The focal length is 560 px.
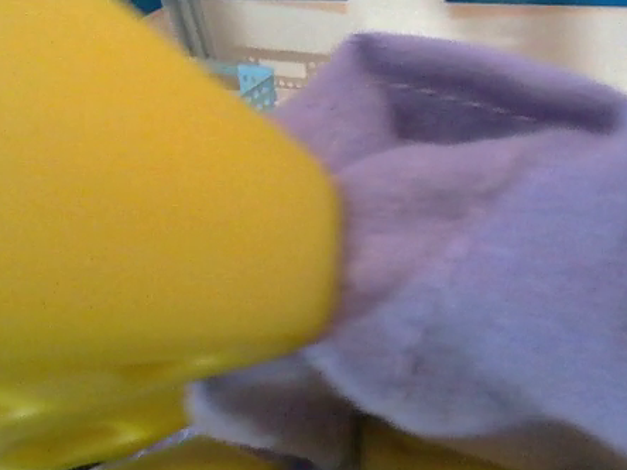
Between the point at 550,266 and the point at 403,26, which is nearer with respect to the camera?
the point at 550,266

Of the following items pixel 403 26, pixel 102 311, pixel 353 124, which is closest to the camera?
pixel 102 311

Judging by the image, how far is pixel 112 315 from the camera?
3.2 cm

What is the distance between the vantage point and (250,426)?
0.186 ft

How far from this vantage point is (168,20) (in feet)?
2.631

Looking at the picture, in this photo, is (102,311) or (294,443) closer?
(102,311)

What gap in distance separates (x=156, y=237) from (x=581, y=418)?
0.037 meters

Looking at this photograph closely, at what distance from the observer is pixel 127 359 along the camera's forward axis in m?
0.035

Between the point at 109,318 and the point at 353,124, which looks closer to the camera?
the point at 109,318

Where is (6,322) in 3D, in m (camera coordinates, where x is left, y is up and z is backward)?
(0.016, -0.004, -0.028)

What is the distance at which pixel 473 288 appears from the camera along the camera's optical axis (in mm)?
44

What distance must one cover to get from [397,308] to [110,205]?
23mm

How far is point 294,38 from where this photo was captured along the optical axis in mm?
748

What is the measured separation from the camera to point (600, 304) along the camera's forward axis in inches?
1.75

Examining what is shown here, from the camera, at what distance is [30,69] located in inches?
1.31

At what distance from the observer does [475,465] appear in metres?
0.071

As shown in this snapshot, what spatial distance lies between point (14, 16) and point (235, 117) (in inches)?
0.62

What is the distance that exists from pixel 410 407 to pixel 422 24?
645mm

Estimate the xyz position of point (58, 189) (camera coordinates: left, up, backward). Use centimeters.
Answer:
(1.5, 0.3, -3.2)

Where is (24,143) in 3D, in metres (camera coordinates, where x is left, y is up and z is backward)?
(0.017, 0.005, -0.032)

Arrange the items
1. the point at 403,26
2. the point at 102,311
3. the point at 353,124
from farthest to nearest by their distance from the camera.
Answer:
the point at 403,26, the point at 353,124, the point at 102,311
